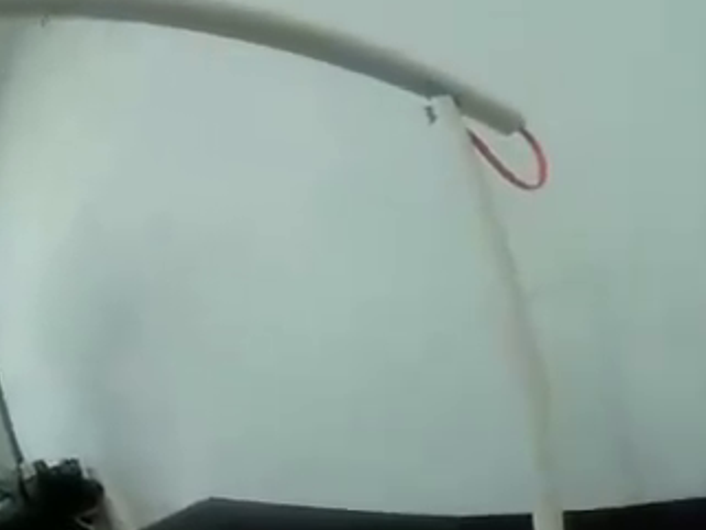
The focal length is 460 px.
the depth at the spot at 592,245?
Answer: 449 millimeters
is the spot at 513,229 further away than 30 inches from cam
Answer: no
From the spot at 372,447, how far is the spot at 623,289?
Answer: 406 millimeters
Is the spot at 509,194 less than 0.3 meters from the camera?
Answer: no
